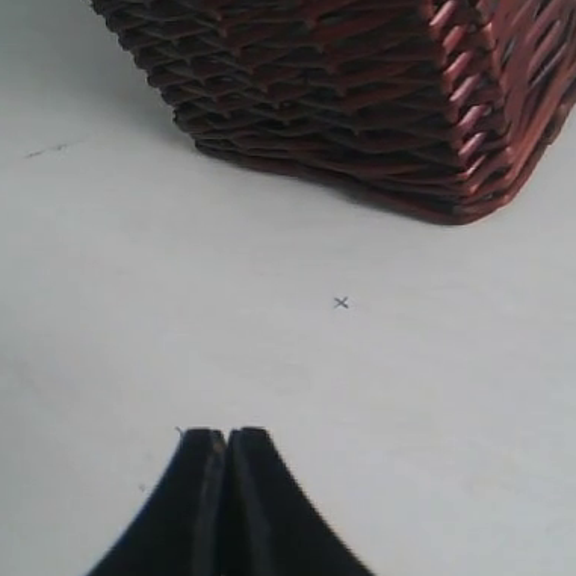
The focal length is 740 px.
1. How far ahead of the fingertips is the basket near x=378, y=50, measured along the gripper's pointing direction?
8.6 inches
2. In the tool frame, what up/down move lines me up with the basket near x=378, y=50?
Up 2.0 inches
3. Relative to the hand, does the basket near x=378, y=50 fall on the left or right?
Right
